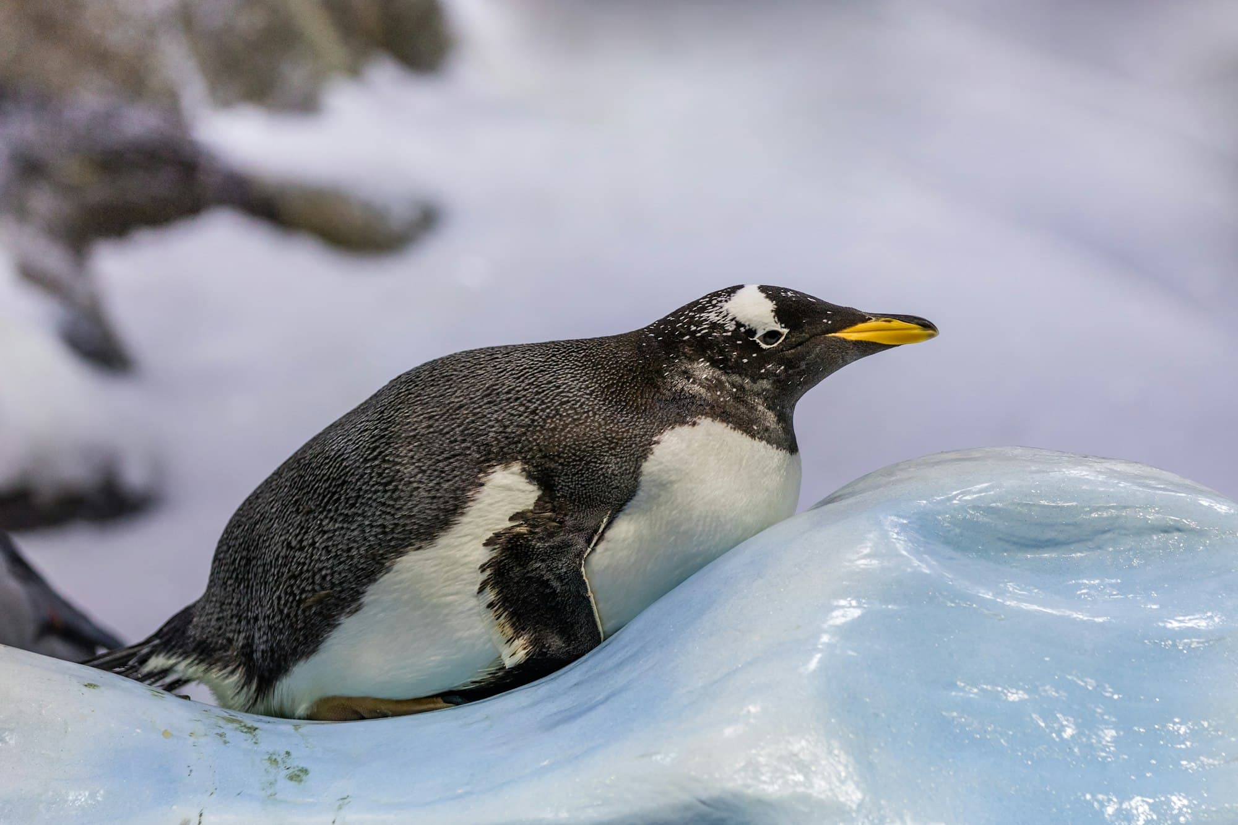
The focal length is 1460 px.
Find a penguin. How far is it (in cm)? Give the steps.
Position in the image: (506, 508)
Opposite edges: (91, 663), (927, 322)
Span in pixels = √((927 - 91)² + (663 - 322)²) = 903 px
Physical span ≈ 64.0 cm
Depth = focal length × physical span / span in pixels = 1460 × 64.0 / 903 = 103.5 cm
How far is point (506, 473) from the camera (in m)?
1.01
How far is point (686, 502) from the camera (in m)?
1.03
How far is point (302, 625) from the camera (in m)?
1.02
